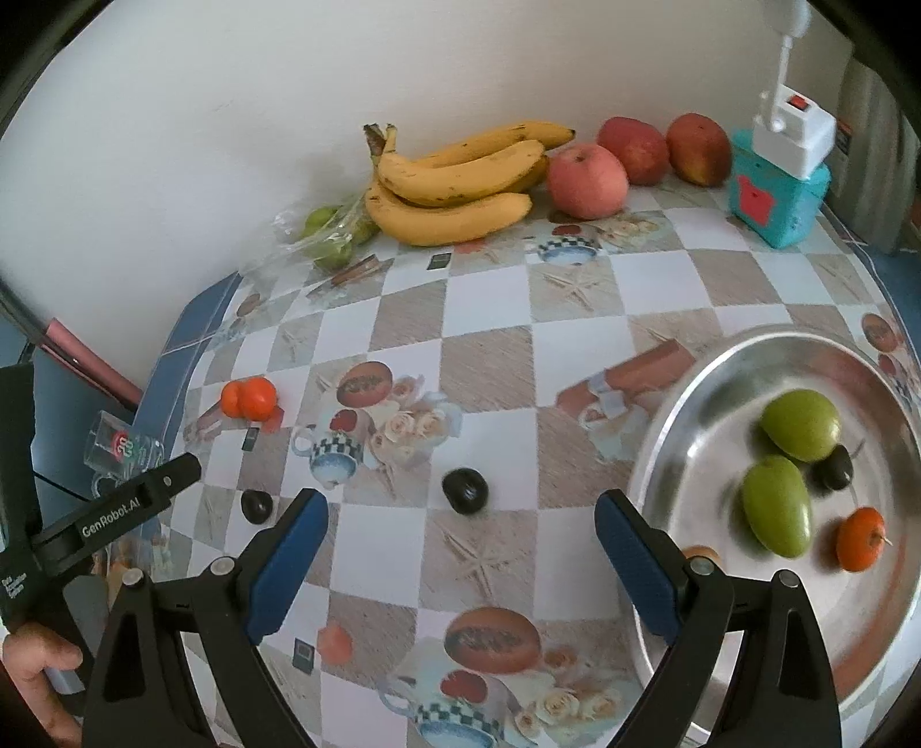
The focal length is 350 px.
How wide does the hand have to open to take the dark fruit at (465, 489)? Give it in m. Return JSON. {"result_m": 0.022}
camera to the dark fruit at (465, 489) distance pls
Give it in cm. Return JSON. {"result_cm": 18.1}
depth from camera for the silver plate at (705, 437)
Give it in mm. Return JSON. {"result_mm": 159}
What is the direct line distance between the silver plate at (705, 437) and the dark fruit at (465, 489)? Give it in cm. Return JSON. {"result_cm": 13.6}
